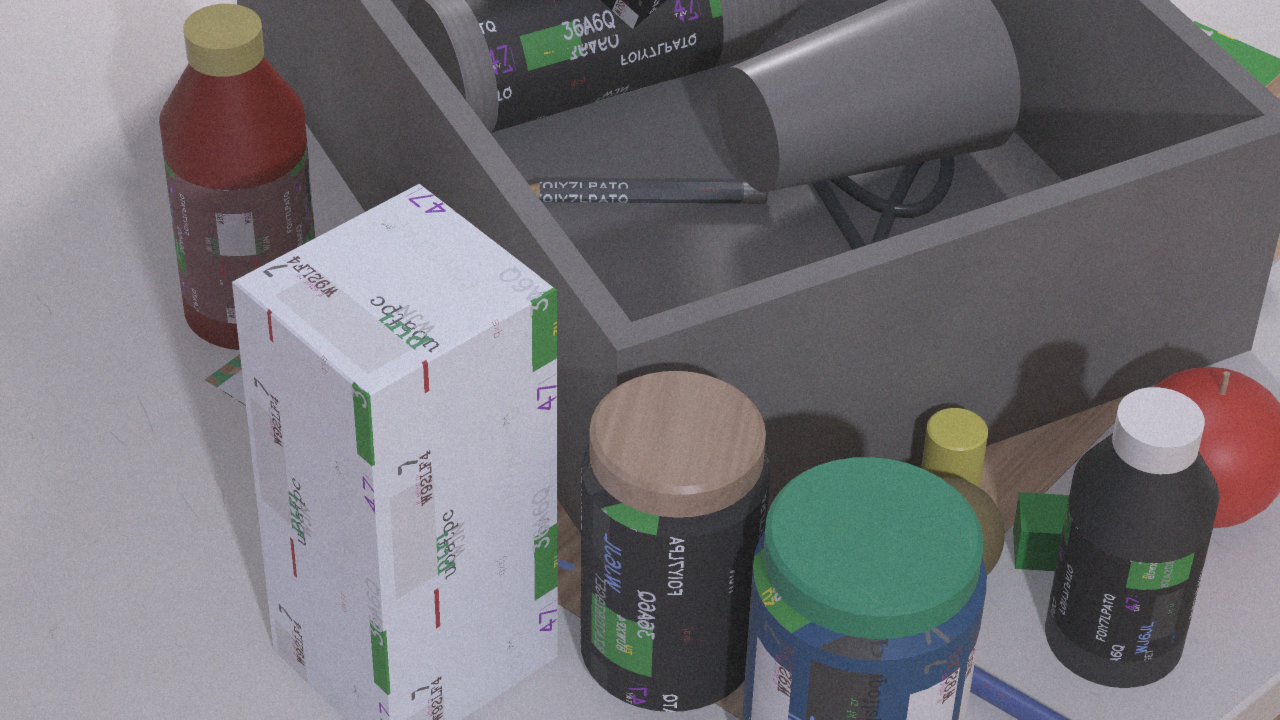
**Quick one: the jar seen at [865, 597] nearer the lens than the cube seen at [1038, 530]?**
yes

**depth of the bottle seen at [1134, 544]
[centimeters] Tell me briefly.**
Around 92.5cm.

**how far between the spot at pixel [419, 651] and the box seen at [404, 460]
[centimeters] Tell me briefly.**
I'd say 9.5cm.

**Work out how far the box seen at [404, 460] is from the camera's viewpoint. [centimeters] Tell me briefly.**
Somewhere near 85.0cm.

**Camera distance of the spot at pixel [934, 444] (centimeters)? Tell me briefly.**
Roughly 101.2cm from the viewpoint.

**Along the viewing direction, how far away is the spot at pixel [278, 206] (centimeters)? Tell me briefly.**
105.6cm, roughly.

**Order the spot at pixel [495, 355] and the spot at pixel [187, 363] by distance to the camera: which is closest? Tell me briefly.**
The spot at pixel [495, 355] sits closer.

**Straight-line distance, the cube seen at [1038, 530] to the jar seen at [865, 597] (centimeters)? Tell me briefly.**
roughly 17.3cm

